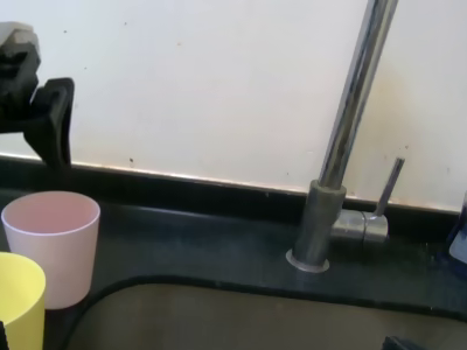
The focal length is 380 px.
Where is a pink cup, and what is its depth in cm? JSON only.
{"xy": [49, 219], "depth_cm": 34.8}
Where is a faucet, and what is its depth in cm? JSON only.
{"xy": [329, 222], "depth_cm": 40.0}
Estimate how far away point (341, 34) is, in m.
0.430
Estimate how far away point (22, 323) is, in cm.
21.2
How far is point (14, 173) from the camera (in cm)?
50.9
